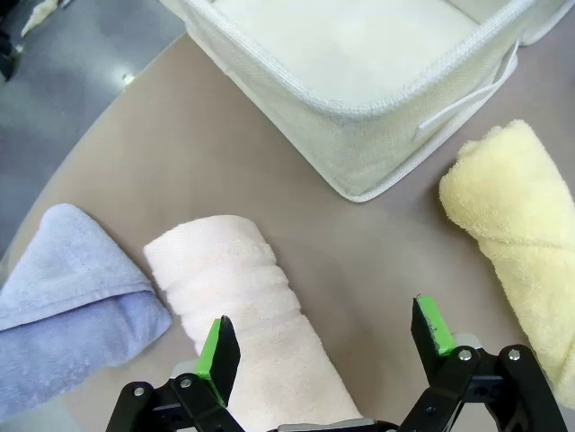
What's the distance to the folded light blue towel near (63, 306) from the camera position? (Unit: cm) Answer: About 18.4 cm
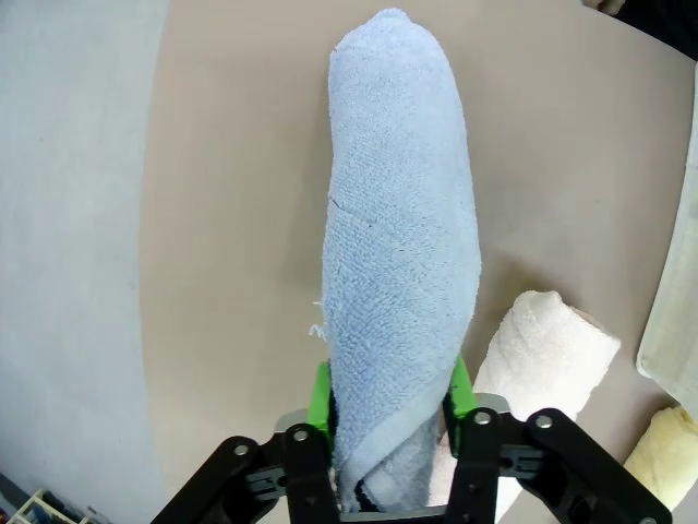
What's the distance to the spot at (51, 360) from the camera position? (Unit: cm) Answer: About 151.5 cm
